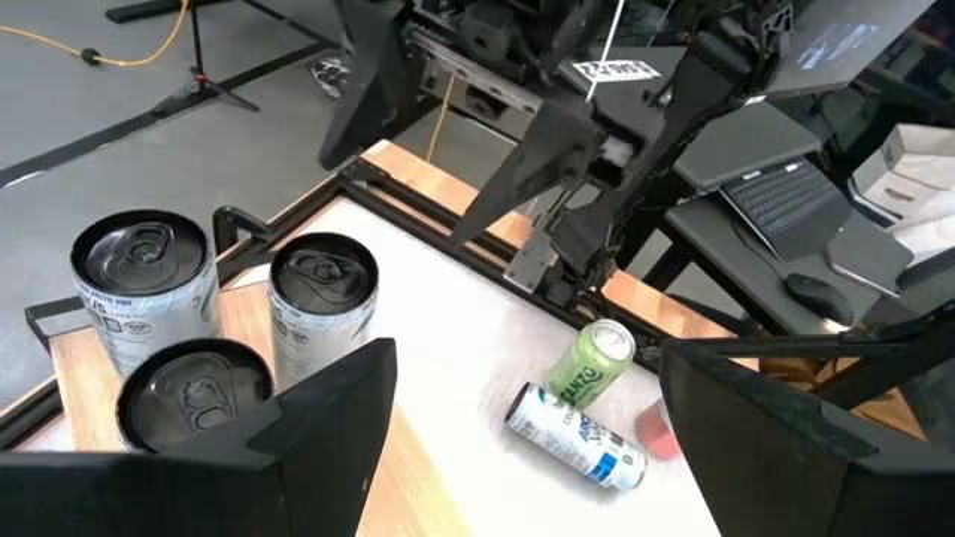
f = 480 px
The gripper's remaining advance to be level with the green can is 36.8 cm.
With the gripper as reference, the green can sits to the right.
